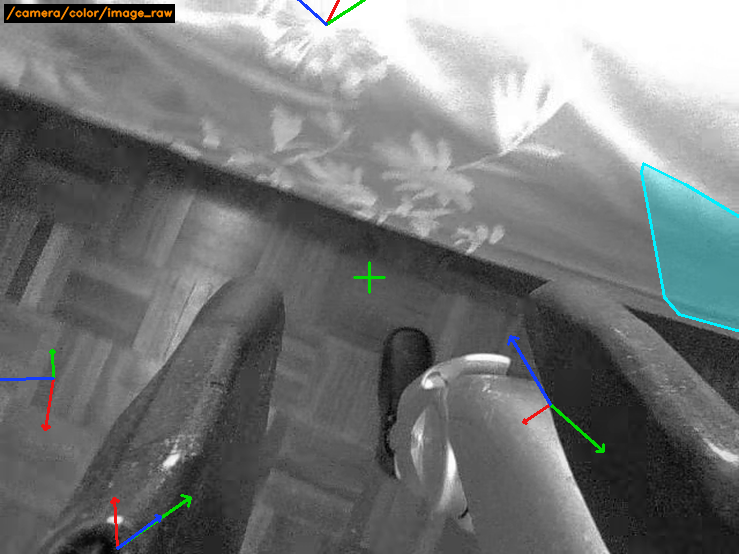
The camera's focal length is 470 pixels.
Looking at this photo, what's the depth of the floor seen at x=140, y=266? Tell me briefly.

The camera is 67.0 cm from the floor seen at x=140, y=266.

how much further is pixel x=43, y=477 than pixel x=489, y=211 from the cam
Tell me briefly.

Pixel x=43, y=477 is 29.2 cm farther back.

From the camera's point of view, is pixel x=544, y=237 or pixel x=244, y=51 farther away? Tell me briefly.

Pixel x=544, y=237, by depth.

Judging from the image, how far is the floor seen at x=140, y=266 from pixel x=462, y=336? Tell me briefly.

47.6 cm

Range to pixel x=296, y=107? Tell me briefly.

Depth: 32.4 cm.

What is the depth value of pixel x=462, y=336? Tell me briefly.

It's 66.1 cm away.

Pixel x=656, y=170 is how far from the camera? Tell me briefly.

It's 25.3 cm away.

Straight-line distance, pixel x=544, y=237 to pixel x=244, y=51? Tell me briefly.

The distance is about 25.3 cm.

